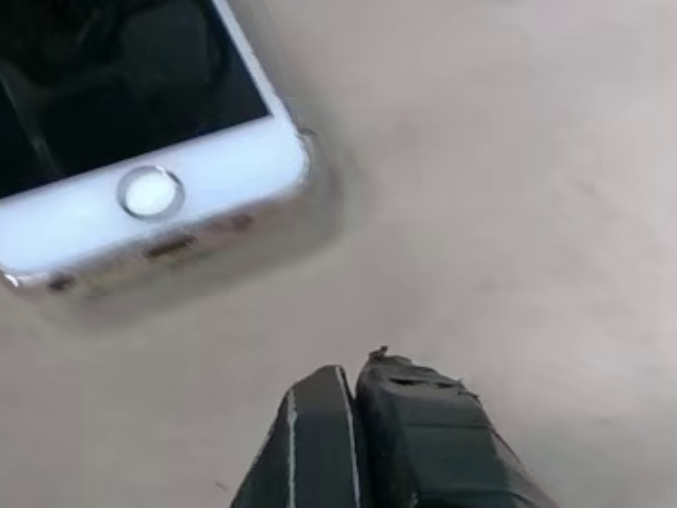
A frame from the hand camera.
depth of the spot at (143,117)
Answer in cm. Looks like 13.5 cm.
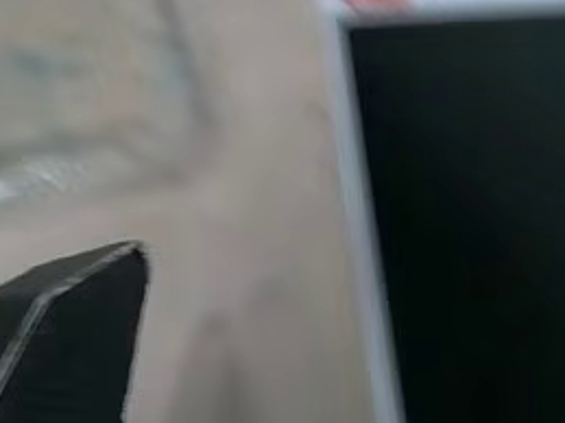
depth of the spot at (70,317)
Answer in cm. Looks like 8.0 cm.
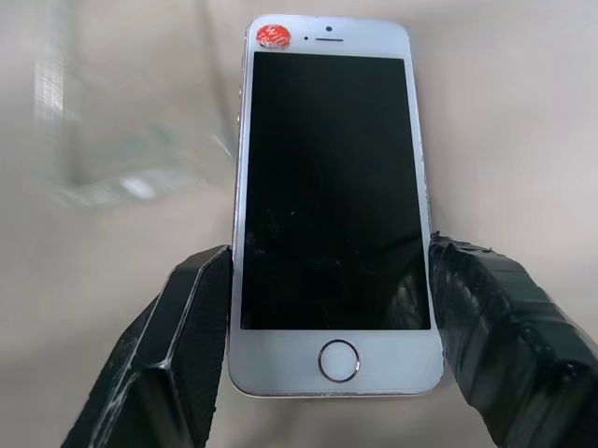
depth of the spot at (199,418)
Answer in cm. Looks like 6.9 cm.
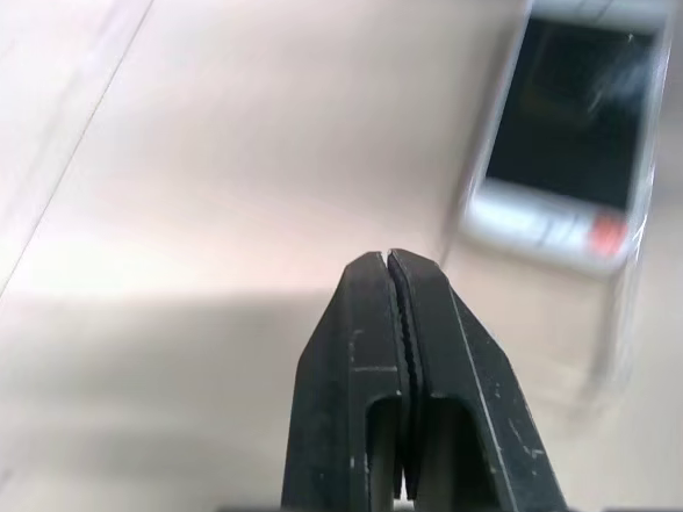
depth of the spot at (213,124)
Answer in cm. Looks like 19.5 cm.
